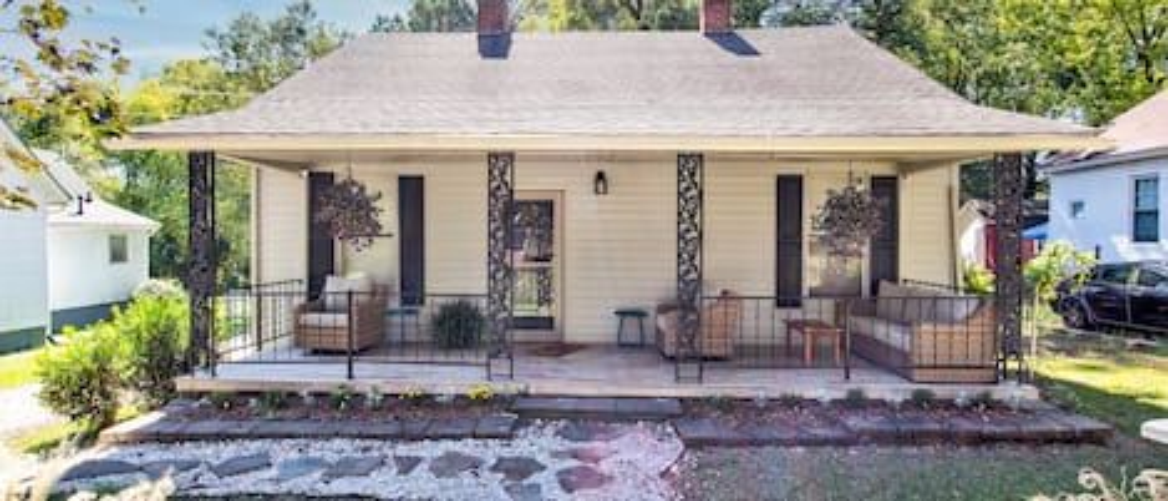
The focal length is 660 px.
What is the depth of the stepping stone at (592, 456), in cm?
515.6
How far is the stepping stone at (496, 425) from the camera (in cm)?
561.7
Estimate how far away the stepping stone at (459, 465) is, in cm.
498.0
